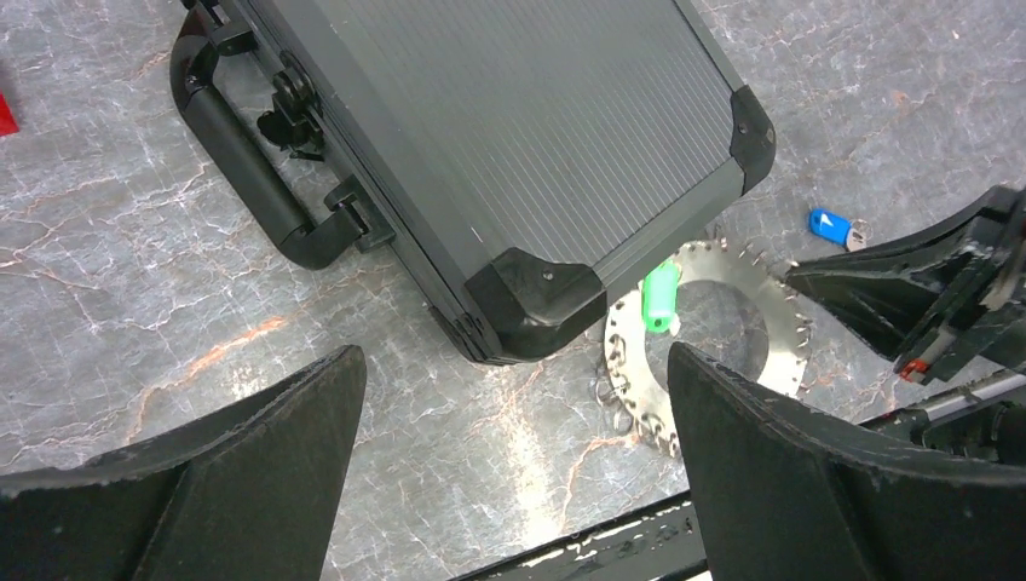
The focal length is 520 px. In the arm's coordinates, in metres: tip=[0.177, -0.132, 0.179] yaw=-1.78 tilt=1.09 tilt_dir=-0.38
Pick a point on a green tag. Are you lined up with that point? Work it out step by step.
Green tag: at (661, 314)
Going straight down, the gripper lands at: (428, 372)
Gap right in the picture ~ 0.148 m
Gap up in the picture ~ 0.038 m
Picture right, in the arm's axes = (cos(yaw), sin(yaw)) = (cos(-1.78), sin(-1.78)) = (-0.208, -0.978)
Picture up, in the arm's axes = (-sin(yaw), cos(yaw)) = (0.978, -0.208)
Move = gap right * picture right + gap up * picture up = 0.148 * (-0.208, -0.978) + 0.038 * (0.978, -0.208) = (0.006, -0.153) m
Target = tip + move = (0.177, -0.132) + (0.006, -0.153) = (0.183, -0.285) m
Length of the move = sqrt(0.006**2 + (-0.153)**2) = 0.153 m
Lined up (within 0.02 m)? 0.153 >= 0.02, so no
